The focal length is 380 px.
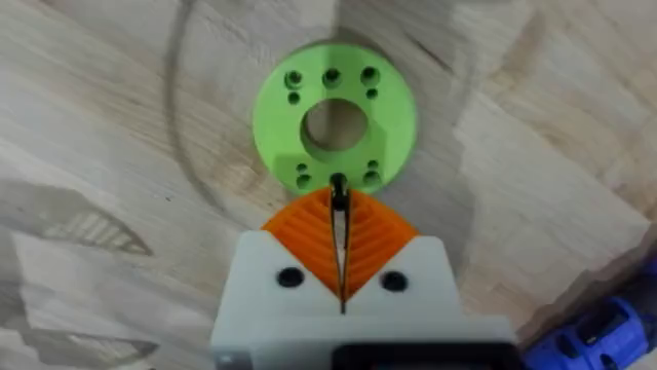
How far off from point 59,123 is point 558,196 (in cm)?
31.3

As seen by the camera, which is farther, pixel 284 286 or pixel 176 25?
pixel 176 25

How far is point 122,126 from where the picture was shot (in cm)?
22.4

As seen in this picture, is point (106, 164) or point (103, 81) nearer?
point (103, 81)

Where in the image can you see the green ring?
[334,127]

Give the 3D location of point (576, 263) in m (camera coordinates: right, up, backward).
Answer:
(0.174, -0.061, -0.269)

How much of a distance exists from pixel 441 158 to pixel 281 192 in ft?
0.339

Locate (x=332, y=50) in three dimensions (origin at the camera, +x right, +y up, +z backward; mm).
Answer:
(-1, 63, -183)

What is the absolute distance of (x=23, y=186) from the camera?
0.800 ft

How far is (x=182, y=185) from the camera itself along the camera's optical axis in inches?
9.53

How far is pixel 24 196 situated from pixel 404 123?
250 millimetres

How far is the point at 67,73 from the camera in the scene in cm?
20.9

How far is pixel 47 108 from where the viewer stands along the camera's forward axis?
219 millimetres

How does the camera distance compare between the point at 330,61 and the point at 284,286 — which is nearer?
the point at 284,286

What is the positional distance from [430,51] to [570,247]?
6.82 inches

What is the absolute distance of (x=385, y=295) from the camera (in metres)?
0.136

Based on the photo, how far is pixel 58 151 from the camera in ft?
0.760

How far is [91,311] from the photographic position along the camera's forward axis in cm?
29.6
